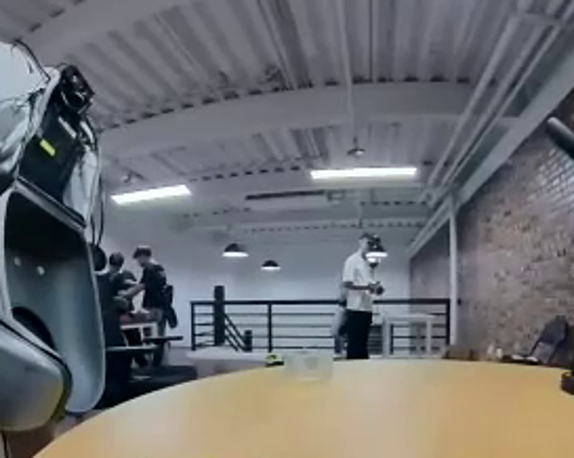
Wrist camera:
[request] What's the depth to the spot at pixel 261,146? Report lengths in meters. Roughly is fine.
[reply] 4.31 meters.
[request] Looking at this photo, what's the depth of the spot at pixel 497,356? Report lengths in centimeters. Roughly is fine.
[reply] 268 centimeters.
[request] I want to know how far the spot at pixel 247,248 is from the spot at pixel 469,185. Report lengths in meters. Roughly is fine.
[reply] 3.42 meters.
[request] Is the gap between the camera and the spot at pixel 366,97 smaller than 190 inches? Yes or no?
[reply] Yes.
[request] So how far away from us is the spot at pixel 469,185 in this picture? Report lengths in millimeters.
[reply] 4084 millimeters.
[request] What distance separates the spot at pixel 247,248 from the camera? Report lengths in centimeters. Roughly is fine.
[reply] 500 centimeters.
